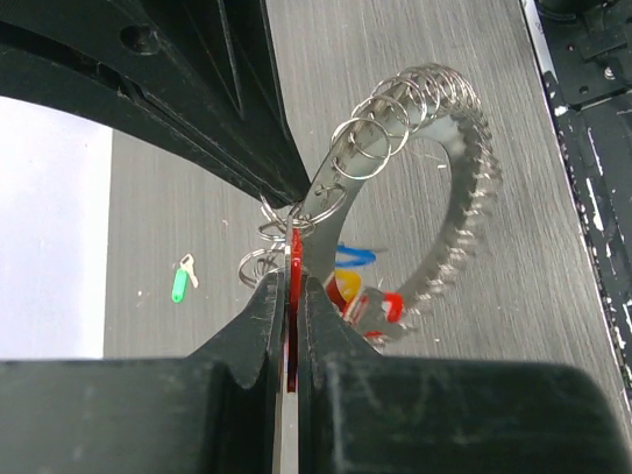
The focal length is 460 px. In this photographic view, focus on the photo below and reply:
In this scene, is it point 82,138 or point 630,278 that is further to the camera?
point 82,138

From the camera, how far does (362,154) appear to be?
0.17 m

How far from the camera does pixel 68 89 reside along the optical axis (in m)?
0.12

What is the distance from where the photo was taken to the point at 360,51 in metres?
0.52

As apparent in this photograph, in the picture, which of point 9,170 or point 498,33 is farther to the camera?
point 9,170

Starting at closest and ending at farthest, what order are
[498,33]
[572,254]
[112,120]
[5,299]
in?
[112,120] → [572,254] → [498,33] → [5,299]

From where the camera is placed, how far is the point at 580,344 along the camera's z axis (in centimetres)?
34.2

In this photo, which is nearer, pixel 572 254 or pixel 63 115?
pixel 572 254

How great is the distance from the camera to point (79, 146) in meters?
0.82

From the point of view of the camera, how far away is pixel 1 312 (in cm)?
66.2

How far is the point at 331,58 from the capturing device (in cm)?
54.0

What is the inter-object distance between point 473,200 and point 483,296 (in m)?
0.18

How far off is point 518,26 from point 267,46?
13.41 inches

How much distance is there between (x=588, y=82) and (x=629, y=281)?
0.16 m

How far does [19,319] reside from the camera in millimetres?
678

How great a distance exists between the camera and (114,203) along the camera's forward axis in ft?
2.62

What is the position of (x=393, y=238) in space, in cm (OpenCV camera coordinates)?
(7.6, 0.1, 45.0)

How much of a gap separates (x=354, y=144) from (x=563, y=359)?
27.4cm

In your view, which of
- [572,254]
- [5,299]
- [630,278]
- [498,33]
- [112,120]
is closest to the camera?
[112,120]

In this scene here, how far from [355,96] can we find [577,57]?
217mm

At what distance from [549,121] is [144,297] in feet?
1.91

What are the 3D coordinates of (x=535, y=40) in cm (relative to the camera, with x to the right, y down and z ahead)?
(19.0, -17.0, 39.8)

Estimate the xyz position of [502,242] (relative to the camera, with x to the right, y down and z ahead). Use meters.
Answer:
(0.155, 0.005, 0.387)
